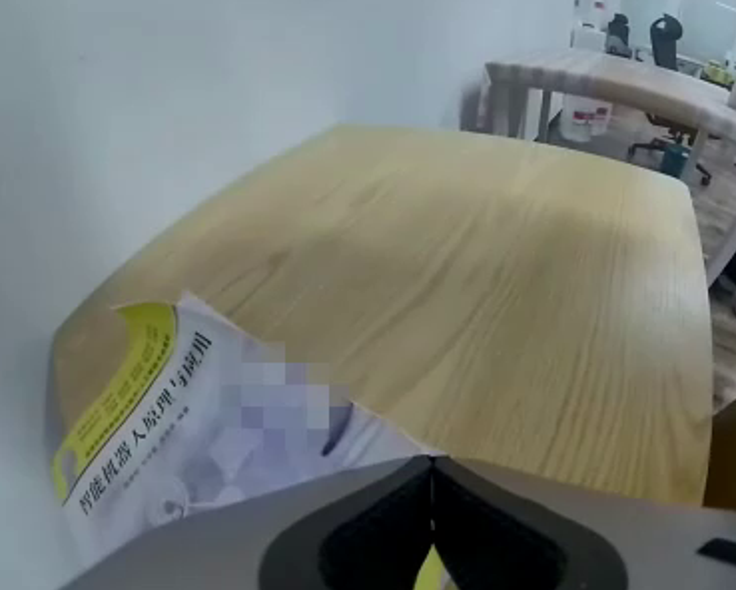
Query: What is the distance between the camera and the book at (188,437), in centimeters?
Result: 16.5 centimeters.
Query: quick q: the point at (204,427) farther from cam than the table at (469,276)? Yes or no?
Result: No.
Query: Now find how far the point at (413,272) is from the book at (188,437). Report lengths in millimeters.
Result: 194 millimeters.
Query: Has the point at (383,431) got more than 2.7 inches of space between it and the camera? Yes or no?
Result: Yes.
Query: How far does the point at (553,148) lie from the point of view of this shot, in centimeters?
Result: 35.0 centimeters.
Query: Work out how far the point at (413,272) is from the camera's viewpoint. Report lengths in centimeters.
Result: 23.8 centimeters.
